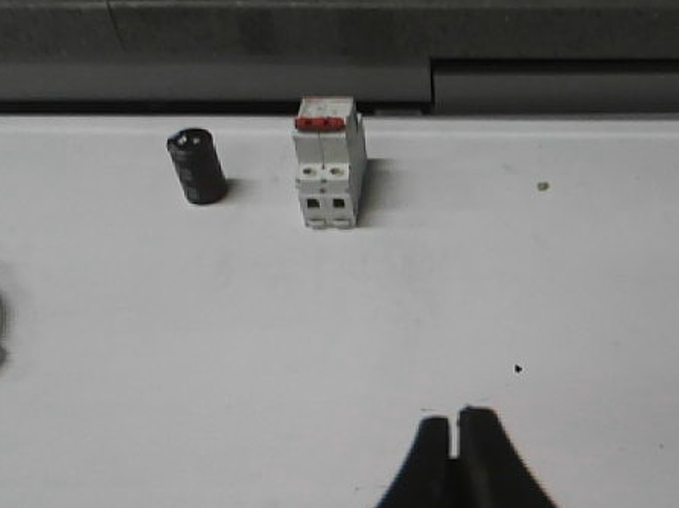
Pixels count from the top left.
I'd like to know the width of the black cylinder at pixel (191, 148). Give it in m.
0.03 m.
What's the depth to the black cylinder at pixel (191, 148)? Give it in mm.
502 mm.
